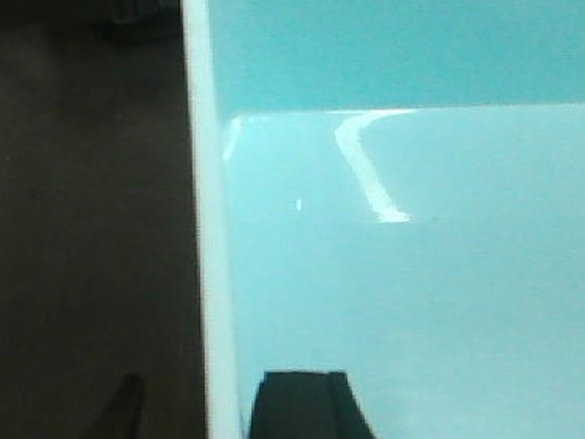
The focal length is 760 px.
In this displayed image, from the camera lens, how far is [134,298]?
1.600 feet

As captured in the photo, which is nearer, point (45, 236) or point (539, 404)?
point (539, 404)

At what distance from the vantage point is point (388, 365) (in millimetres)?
212

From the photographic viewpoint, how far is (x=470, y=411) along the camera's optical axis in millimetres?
208

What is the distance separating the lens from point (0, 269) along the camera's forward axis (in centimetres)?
51.4

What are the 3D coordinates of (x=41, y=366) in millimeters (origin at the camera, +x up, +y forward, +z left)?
(-91, 461, 155)

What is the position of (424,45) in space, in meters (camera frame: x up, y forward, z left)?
(0.052, 0.232, -0.039)

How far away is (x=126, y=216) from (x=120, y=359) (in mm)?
122

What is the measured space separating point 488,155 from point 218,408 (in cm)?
16.7

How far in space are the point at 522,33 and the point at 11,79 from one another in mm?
520

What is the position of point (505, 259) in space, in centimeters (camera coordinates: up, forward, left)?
(-1.1, 22.2, -5.9)

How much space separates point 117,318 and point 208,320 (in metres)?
0.40

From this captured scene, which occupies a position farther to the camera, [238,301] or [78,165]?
[78,165]

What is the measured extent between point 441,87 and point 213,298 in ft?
0.53

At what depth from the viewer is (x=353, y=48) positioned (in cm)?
23.0

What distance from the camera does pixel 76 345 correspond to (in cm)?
46.8

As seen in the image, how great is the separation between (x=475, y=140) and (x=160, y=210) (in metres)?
0.33

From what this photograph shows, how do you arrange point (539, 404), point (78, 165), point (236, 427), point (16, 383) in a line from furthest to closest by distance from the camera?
point (78, 165) > point (16, 383) > point (539, 404) > point (236, 427)

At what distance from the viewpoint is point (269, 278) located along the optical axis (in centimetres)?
22.1

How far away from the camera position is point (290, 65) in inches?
9.09

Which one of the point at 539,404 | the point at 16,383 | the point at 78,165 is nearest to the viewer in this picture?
the point at 539,404

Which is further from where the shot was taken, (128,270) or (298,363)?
(128,270)

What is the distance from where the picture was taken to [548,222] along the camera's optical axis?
227 mm
